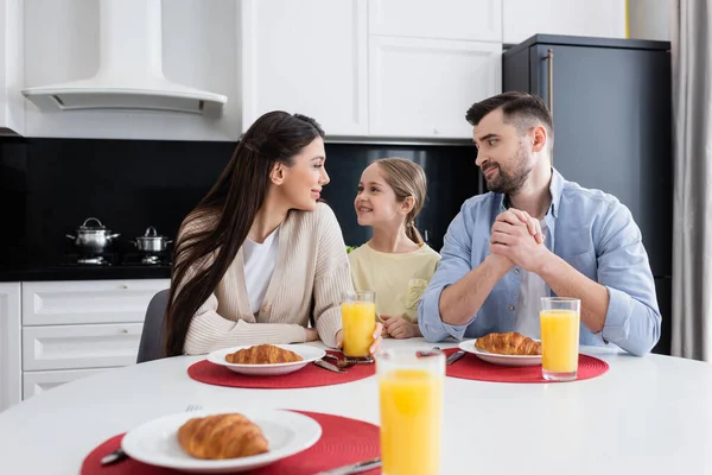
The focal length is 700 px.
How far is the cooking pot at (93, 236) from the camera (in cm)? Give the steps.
Endpoints: (78, 227), (104, 251)
True span ≈ 16.5 cm
Span in pixels = √((104 − 78)² + (251 − 227)²) = 35 px
Distance = focal length × true span / span in pixels = 700 × 16.5 / 35 = 330.0 cm
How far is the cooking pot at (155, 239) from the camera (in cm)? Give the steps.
Endpoints: (142, 235), (164, 251)
True span ≈ 12.6 cm
Span in pixels = √((164 − 142)² + (251 − 235)²) = 27 px
Distance = focal length × true span / span in pixels = 700 × 12.6 / 27 = 326.7 cm
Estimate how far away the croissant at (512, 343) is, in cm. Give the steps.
Endpoints: (474, 343), (541, 343)
True span ≈ 12.4 cm
Span in pixels = 541 − 474 = 67 px
Distance = focal length × true span / span in pixels = 700 × 12.4 / 67 = 129.6 cm
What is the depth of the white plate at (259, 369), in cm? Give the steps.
Endpoints: (206, 359), (325, 354)
True span ≈ 20.5 cm
Span in pixels = √((325 − 206)² + (359 − 354)²) = 119 px
Distance = focal length × true span / span in pixels = 700 × 20.5 / 119 = 120.6 cm
